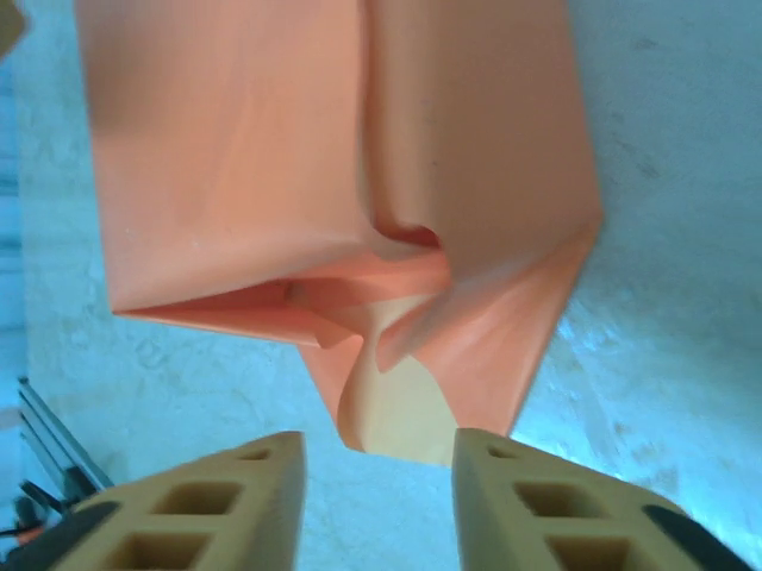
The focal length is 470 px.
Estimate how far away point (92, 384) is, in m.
0.41
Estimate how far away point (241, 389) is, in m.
0.24
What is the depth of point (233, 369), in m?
0.25
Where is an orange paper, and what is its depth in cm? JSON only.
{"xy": [350, 181], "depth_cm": 8.0}
